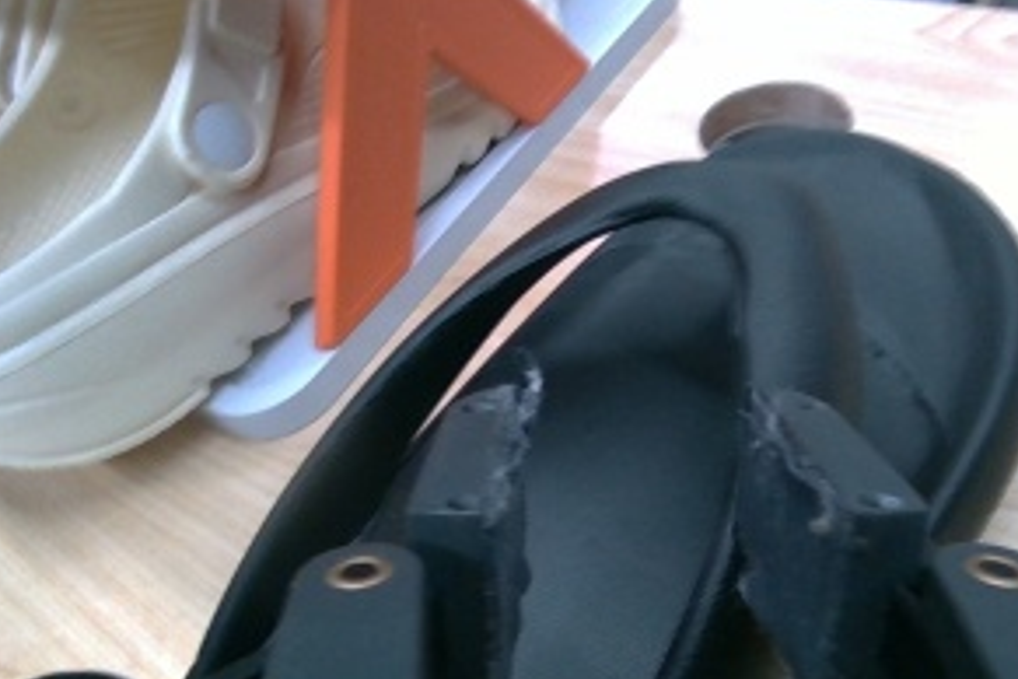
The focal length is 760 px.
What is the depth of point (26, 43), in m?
0.23
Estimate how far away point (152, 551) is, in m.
0.20
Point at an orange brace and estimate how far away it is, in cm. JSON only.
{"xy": [397, 29], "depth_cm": 19.3}
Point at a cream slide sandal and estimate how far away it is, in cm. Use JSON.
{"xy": [57, 295], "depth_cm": 17.4}
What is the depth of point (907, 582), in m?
0.07
